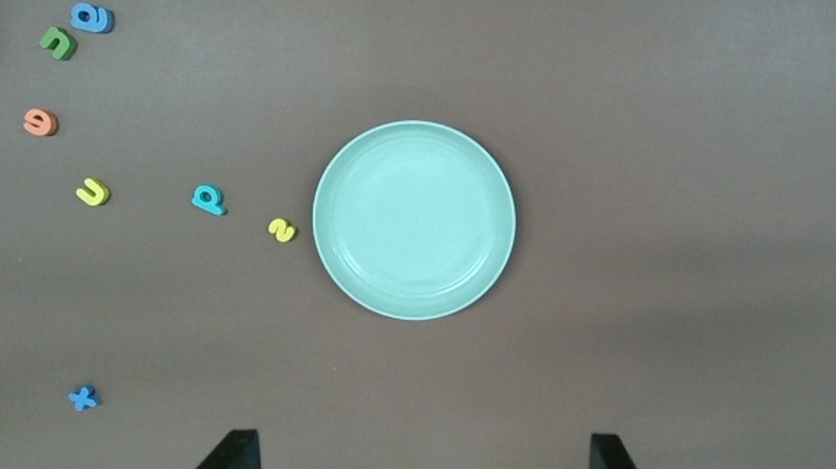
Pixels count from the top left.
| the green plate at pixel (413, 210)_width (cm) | 19.8 |
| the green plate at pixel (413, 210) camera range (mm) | 565 |
